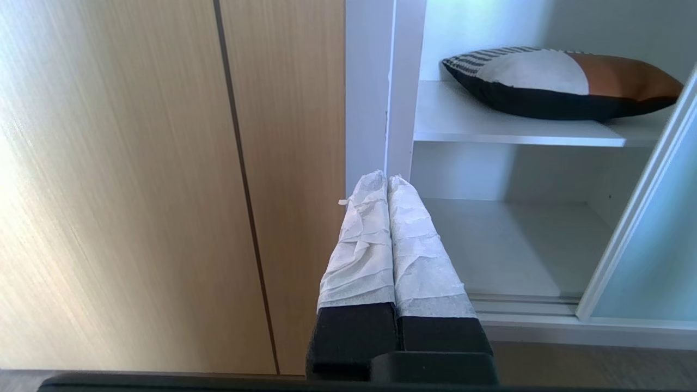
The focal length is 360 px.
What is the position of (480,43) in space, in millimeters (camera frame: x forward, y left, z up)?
(1062, -394, 479)

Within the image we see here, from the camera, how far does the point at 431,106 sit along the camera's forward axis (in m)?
0.910

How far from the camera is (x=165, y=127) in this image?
62.2 cm

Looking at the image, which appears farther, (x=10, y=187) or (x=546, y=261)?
(x=546, y=261)

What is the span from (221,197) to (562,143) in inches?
28.27

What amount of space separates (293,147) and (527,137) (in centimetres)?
50.1

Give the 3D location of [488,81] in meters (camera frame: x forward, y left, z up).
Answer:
(0.808, -0.317, 0.275)

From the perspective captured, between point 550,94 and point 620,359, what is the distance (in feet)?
2.400

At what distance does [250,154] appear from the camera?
25.01 inches

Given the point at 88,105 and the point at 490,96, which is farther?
the point at 490,96

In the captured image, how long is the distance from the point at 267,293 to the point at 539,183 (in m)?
1.028

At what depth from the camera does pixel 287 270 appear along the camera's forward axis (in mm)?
755

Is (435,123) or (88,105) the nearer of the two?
(88,105)

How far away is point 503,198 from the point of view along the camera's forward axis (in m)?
1.294

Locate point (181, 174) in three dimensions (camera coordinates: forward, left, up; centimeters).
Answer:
(66.4, 31.9, 5.1)

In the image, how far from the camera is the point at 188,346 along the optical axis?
877mm

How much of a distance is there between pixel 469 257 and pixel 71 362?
3.701 feet

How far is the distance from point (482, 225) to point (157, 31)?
1042 millimetres

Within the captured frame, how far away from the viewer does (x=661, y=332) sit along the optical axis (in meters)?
0.933

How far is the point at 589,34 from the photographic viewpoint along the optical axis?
1.041 metres

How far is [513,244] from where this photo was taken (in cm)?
111.2
